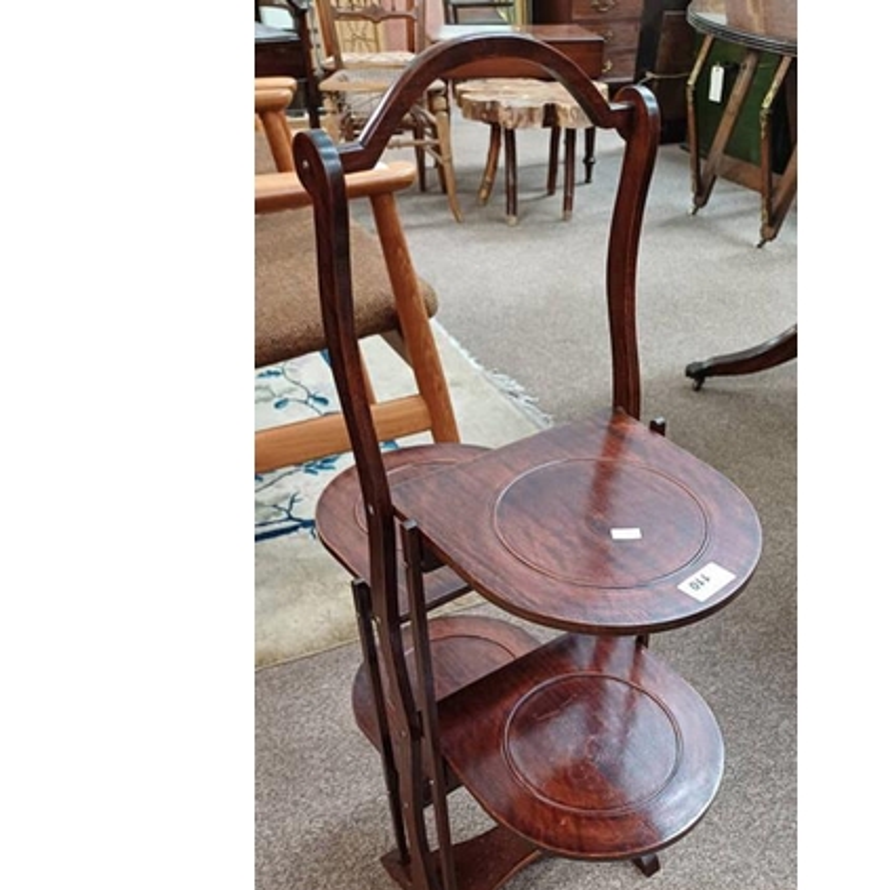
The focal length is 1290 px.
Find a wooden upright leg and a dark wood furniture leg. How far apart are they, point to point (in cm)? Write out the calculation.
Wooden upright leg: at (415, 320), depth: about 156.9 cm
Dark wood furniture leg: at (766, 173), depth: about 248.1 cm
Gap in the image plane: about 73.4 cm
Depth gap = 248.1 - 156.9 = 91.2 cm
Total distance = sqrt(gap in the image plane^2 + depth gap^2) = sqrt(73.4^2 + 91.2^2) = 117.1 cm
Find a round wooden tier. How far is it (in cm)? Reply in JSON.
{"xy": [592, 529], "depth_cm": 100.4}
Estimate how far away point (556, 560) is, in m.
0.980
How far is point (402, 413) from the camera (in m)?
1.606
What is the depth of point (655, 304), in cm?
234.5
